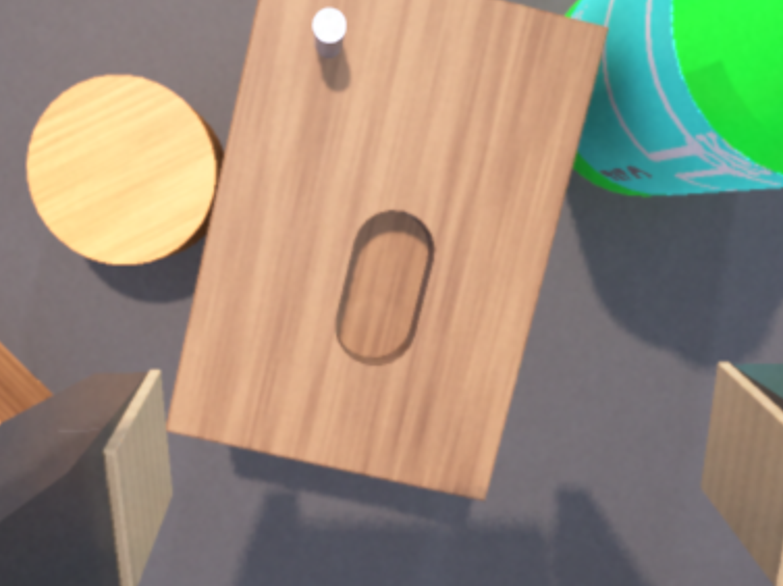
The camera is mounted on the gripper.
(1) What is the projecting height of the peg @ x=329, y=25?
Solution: 1.5 centimeters
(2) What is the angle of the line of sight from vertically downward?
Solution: 7 degrees
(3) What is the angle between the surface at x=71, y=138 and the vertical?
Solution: 90 degrees
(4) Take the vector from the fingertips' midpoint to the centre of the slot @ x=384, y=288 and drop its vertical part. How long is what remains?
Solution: 1.4 centimeters
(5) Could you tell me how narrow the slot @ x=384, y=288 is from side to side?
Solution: 1.6 centimeters
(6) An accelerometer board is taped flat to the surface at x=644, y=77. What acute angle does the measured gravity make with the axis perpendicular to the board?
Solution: 90 degrees
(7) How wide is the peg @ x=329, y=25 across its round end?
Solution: 0.5 centimeters
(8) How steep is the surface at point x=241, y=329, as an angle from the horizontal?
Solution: 0 degrees
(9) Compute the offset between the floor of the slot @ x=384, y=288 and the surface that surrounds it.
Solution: 1.0 centimeters
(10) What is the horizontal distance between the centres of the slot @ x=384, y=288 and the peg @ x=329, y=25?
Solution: 4.7 centimeters
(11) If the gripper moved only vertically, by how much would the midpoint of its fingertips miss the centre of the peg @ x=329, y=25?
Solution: 6.0 centimeters
